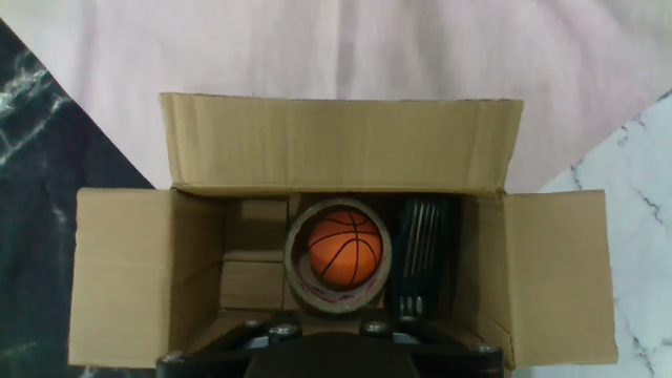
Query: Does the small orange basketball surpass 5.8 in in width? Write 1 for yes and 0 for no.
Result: 0
